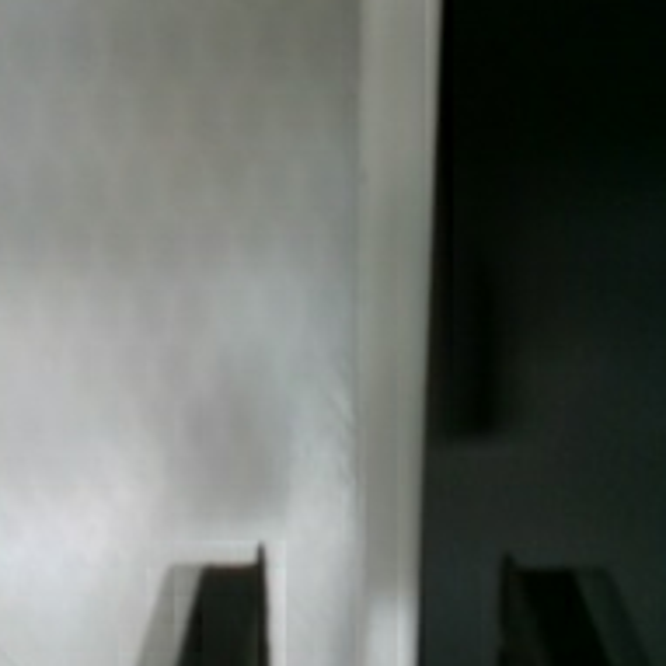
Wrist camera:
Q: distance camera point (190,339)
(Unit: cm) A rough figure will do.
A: 9 cm
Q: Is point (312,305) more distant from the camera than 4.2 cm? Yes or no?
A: Yes
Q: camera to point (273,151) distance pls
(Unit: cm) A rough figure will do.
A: 8 cm
